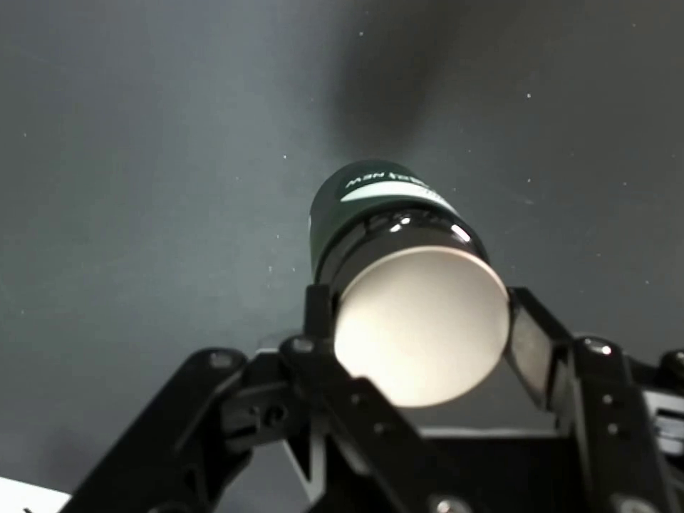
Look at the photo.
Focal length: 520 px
<question>I'm checking: the point at (107,319) further than 18 cm from the camera? True or false?</question>
<answer>true</answer>
<question>I'm checking: the point at (181,39) further than 70 cm from the camera? True or false?</question>
<answer>false</answer>
<question>I'm checking: the point at (144,92) further than 70 cm from the camera? True or false?</question>
<answer>false</answer>
<question>I'm checking: the point at (434,486) further than 3.1 cm from the camera? True or false?</question>
<answer>true</answer>
